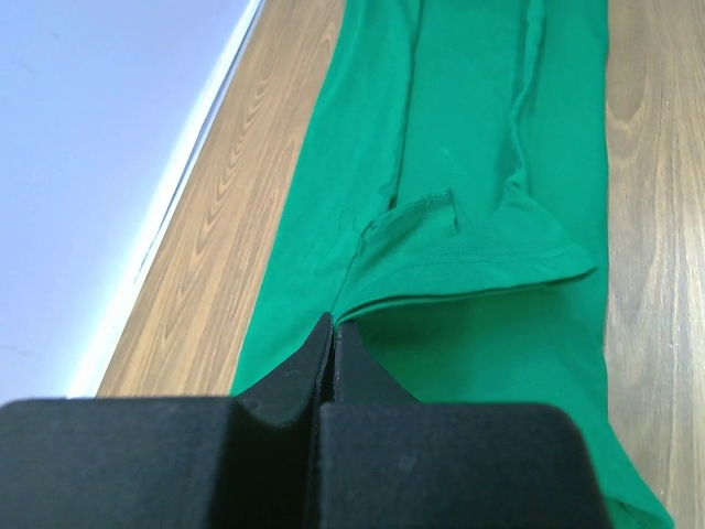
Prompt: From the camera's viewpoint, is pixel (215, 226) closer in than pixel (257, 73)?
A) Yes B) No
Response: A)

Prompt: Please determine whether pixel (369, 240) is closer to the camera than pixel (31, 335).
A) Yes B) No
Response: A)

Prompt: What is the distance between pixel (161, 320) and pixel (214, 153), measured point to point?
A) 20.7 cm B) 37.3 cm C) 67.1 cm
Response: A)

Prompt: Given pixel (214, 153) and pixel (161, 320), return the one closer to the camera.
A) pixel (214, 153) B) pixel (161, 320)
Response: B)

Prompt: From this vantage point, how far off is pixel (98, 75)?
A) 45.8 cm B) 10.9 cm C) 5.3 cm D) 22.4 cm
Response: A)

